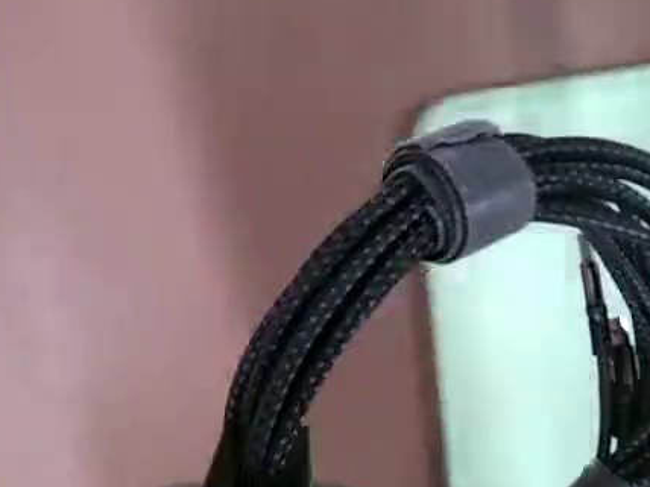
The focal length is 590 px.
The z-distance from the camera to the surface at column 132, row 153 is 0.396 metres.
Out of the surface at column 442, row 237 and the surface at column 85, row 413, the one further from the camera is the surface at column 85, row 413.
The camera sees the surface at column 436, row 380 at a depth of 0.475 metres.
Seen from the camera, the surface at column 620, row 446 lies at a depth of 0.180 metres.
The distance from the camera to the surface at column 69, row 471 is 0.426 metres.
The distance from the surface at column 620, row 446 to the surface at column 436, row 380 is 0.299 metres.
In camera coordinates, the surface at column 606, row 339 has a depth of 0.198 metres.
